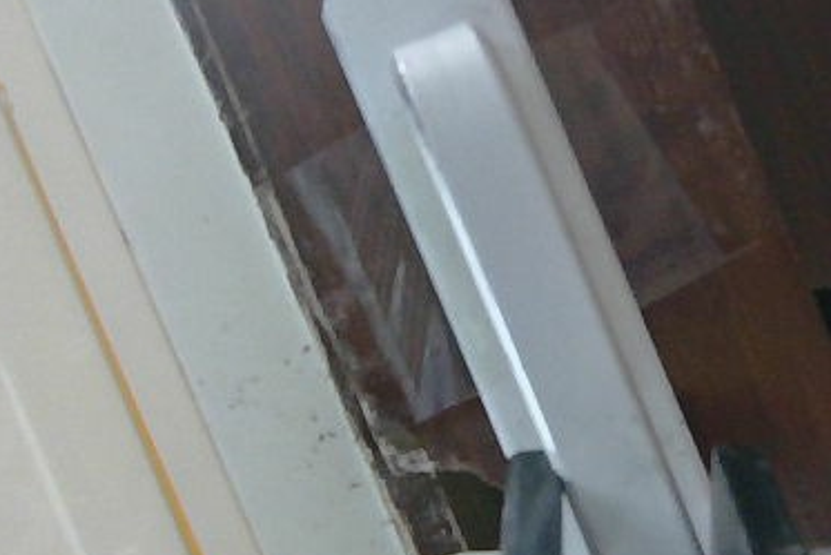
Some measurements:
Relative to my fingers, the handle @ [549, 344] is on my left.
